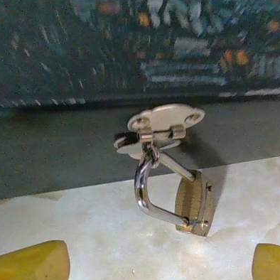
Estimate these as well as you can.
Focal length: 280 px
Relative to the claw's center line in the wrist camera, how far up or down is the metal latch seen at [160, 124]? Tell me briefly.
Roughly 4.5 centimeters up.
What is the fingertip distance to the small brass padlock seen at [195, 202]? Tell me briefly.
4.4 centimeters from the fingertips.
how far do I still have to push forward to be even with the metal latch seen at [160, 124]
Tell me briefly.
Still 0.6 centimeters.
